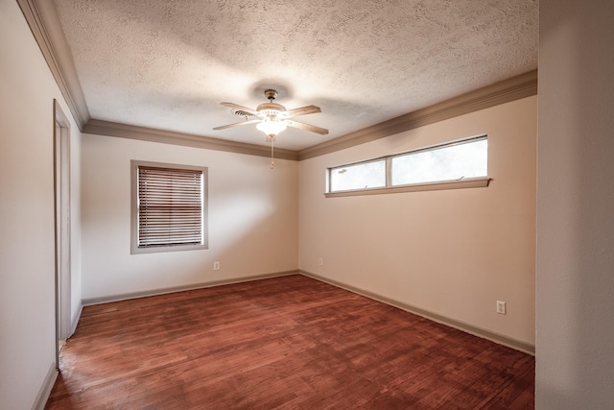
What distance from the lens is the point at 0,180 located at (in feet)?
4.35

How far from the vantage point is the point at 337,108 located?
3371 millimetres

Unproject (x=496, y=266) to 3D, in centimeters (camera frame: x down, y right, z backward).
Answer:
(60, 185, -273)

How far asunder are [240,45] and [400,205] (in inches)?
103

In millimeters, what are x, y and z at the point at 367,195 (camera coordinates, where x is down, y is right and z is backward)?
(-141, 898, -4133)

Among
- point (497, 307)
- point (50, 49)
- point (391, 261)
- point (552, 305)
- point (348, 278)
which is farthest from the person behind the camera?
point (348, 278)

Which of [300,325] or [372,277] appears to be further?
[372,277]

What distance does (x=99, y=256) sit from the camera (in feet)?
12.5

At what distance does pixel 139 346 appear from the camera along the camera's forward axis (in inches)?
104

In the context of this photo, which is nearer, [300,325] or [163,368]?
[163,368]

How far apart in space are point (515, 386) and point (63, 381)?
332cm

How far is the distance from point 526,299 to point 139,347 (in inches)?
141

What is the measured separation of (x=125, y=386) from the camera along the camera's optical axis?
80.0 inches

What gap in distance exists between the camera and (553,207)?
3.22 feet

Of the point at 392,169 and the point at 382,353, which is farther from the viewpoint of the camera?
the point at 392,169

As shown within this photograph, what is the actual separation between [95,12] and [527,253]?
12.4 ft

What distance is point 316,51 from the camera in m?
2.17

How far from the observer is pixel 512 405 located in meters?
1.84

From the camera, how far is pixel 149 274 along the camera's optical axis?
4164 mm

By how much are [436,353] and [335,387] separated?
106 cm

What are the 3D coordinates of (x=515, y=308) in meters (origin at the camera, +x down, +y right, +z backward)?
(0.96, 1.93, -2.59)

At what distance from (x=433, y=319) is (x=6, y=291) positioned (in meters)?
3.61

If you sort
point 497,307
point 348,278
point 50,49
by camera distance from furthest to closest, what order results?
point 348,278 > point 497,307 > point 50,49
